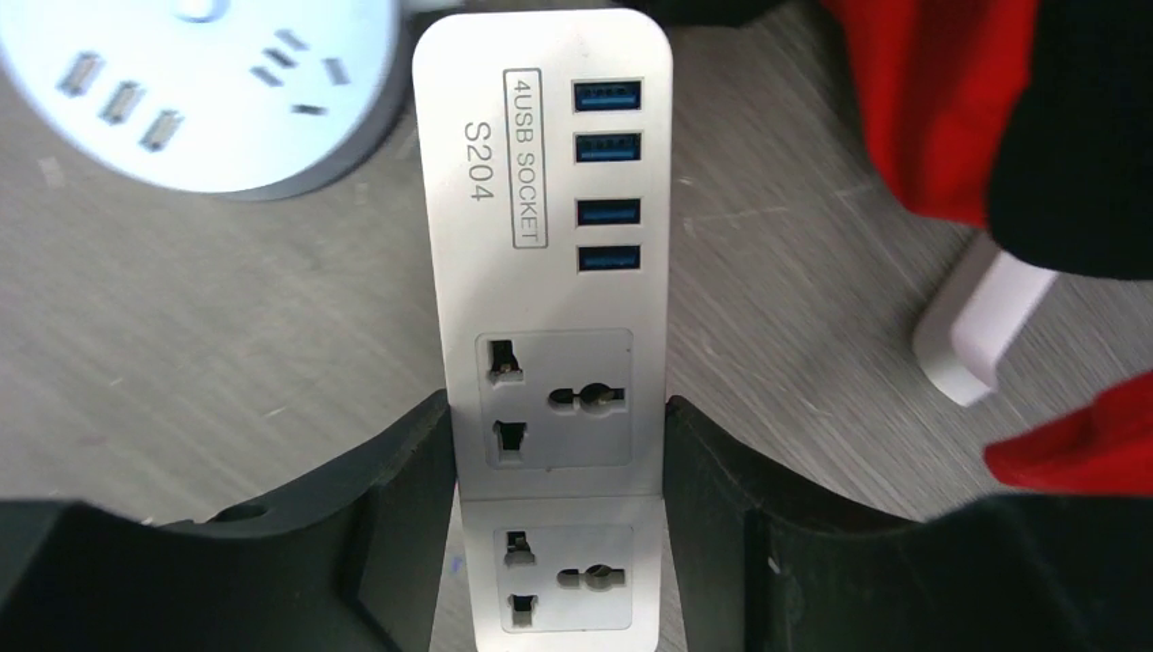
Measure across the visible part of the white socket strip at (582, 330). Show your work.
Actual size ≈ 4.9 cm
Edges: (441, 330), (665, 330)
Size in the image = 665 - 441 = 224 px
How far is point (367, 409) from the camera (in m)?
0.220
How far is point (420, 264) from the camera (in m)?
0.216
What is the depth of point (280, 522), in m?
0.067
